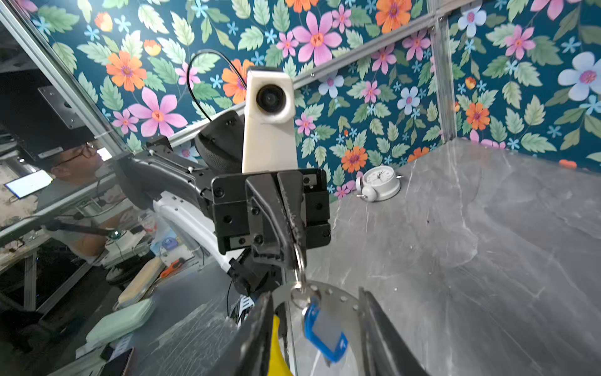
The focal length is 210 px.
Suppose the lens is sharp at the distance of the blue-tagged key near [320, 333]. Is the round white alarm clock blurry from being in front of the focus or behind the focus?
Behind the focus.
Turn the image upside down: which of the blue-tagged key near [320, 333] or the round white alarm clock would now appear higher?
The blue-tagged key.
